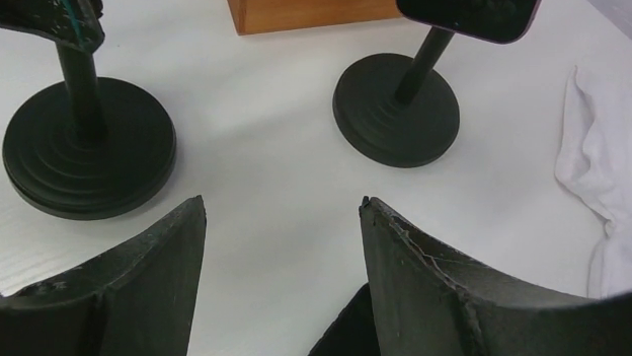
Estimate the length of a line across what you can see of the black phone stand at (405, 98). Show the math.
Physical span ≈ 11.0 cm
Endpoints: (332, 104), (453, 95)
Apparent span = √((453 − 332)² + (104 − 95)²) = 121 px
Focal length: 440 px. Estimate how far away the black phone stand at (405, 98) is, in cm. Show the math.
Distance from the camera = focal length × physical span ÷ apparent span = 440 × 11.0 ÷ 121 = 40.0 cm
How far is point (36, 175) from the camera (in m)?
0.286
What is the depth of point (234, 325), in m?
0.290
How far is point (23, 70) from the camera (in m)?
0.360
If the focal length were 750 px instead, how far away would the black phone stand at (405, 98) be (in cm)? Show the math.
Distance from the camera = focal length × physical span ÷ apparent span = 750 × 11.0 ÷ 121 = 68.2 cm
